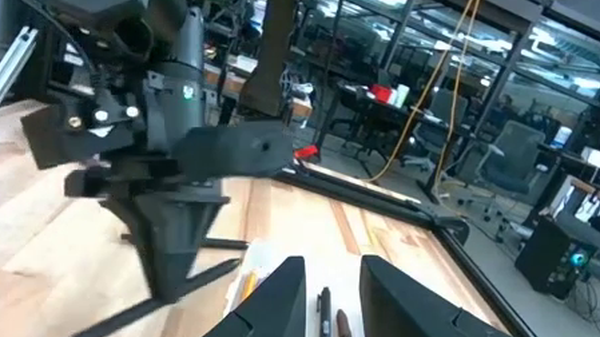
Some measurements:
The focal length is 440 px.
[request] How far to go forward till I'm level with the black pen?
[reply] 28.0 cm
